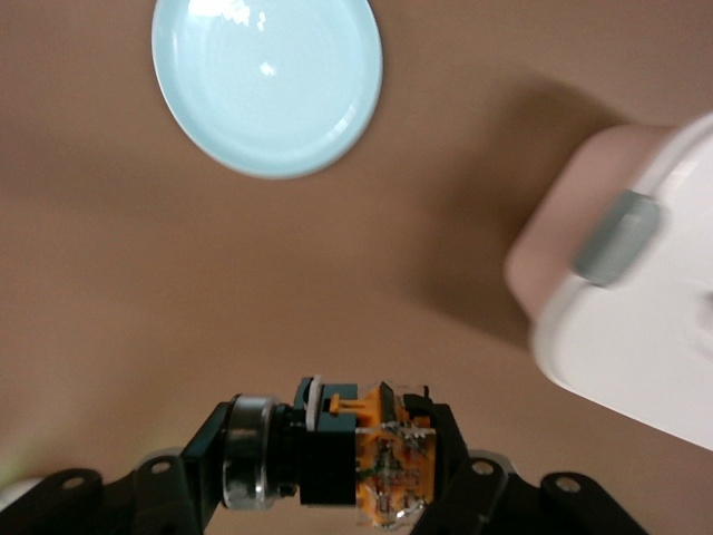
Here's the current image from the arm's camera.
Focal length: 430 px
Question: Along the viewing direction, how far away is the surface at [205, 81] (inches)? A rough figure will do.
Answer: 14in or so.

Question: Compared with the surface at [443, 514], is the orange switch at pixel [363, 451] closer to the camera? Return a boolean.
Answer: false

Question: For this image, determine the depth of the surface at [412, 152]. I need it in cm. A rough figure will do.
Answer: I'd say 41cm.

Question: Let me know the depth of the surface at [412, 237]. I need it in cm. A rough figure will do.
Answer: Roughly 44cm from the viewpoint.

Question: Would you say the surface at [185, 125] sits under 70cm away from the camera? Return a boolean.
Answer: true

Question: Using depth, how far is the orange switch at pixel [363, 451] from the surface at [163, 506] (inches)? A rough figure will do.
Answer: ~2in

